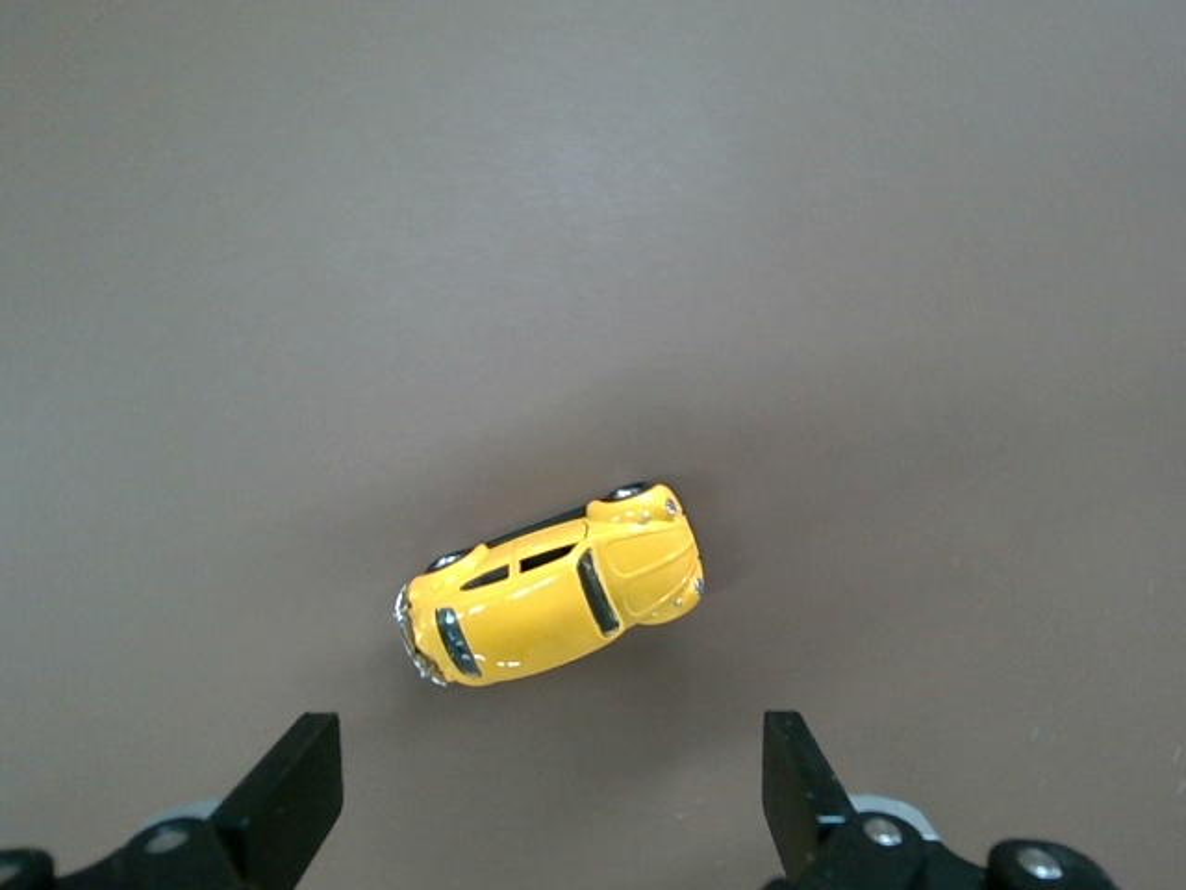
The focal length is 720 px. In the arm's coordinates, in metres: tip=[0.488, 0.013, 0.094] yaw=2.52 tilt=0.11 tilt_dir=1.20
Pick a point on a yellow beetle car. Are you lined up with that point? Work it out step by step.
Yellow beetle car: pixel (551, 609)
Going straight down, the gripper lands at: (561, 603)
Offset right in the picture ≈ -0.003 m
Offset up in the picture ≈ -0.002 m
Picture right, in the arm's axes = (cos(yaw), sin(yaw)) = (cos(2.52), sin(2.52)) = (-0.813, 0.582)
Picture up, in the arm's axes = (-sin(yaw), cos(yaw)) = (-0.582, -0.813)
Move = offset right · picture right + offset up · picture up = -0.003 · (-0.813, 0.582) + (-0.002) · (-0.582, -0.813) = (0.004, 0.000) m
Target = tip + move = (0.488, 0.013) + (0.004, 0.000) = (0.492, 0.013) m
Length of the move = √(0.004² + 0.000²) = 0.004 m
Lined up (within 0.02 m)? 0.004 < 0.02, so yes
